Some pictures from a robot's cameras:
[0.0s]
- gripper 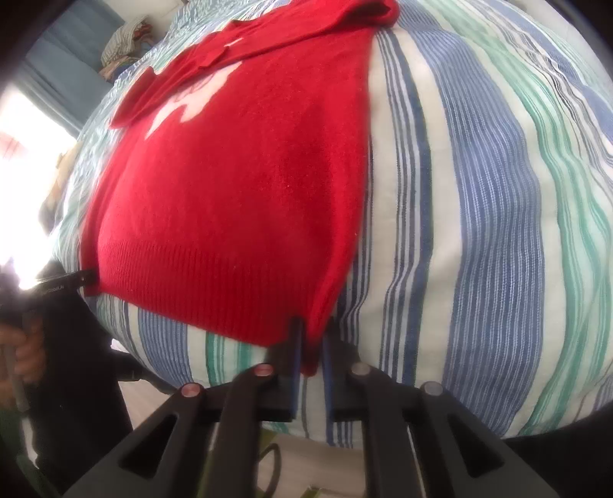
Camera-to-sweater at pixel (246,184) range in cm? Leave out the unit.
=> 12.9
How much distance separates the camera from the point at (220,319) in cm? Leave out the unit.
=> 11.9
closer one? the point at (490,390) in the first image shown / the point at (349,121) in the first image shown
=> point at (490,390) in the first image shown
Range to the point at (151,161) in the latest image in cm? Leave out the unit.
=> 17.1
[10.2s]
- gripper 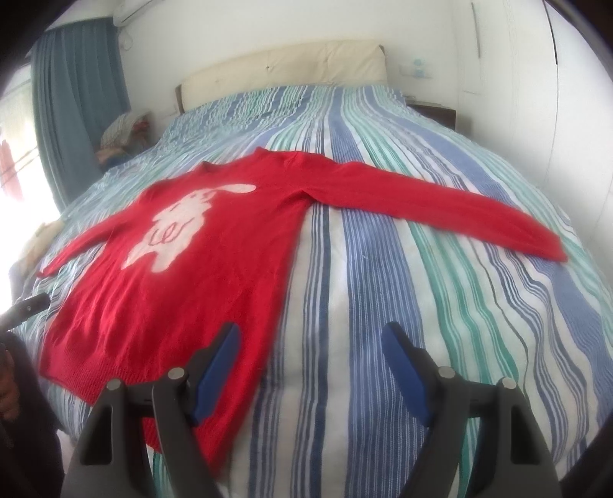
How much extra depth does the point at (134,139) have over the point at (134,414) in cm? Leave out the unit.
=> 152.5
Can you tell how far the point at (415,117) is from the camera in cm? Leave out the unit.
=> 66.6
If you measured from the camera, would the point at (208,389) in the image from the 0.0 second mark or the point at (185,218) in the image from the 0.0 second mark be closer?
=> point at (208,389) in the image from the 0.0 second mark
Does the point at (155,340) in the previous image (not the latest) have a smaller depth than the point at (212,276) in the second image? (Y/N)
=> Y
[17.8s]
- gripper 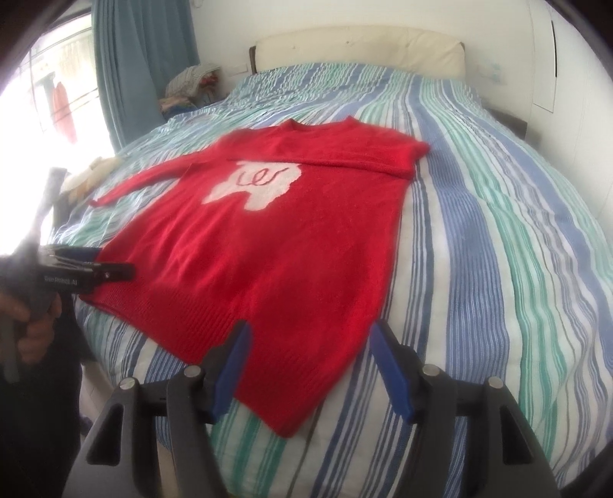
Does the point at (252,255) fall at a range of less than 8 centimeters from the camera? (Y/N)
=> N
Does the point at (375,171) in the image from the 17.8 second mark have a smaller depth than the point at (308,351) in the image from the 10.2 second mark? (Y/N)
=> N
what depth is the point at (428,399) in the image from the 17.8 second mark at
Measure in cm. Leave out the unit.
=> 6.0
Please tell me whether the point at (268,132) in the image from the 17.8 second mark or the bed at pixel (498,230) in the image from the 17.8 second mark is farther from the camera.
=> point at (268,132) in the image from the 17.8 second mark
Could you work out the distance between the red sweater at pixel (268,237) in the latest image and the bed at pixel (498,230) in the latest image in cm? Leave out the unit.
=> 23.4
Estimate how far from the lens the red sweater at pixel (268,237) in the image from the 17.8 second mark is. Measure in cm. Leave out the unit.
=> 20.0
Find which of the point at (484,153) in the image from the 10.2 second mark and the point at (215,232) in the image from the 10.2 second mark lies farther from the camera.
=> point at (484,153) in the image from the 10.2 second mark
